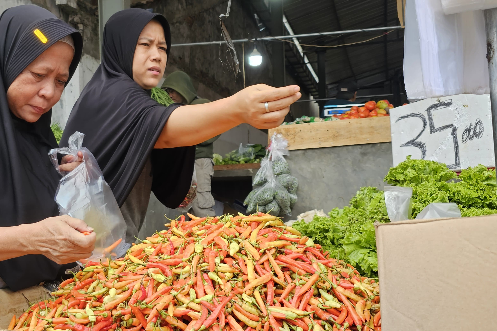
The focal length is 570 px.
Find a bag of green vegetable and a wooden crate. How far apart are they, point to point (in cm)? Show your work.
Bag of green vegetable: at (269, 194), depth ≈ 291.6 cm
Wooden crate: at (335, 133), depth ≈ 282.3 cm
Difference across the image ≈ 44.0 cm
Depth difference = 291.6 − 282.3 = 9.3 cm
Straight-line distance = √(difference across the image² + depth difference²) = √(44.0² + 9.3²) = 45.0 cm
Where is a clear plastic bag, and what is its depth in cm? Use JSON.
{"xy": [90, 199], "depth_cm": 131.4}
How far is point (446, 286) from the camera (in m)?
0.969
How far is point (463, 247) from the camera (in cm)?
97.5
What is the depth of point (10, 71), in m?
1.277
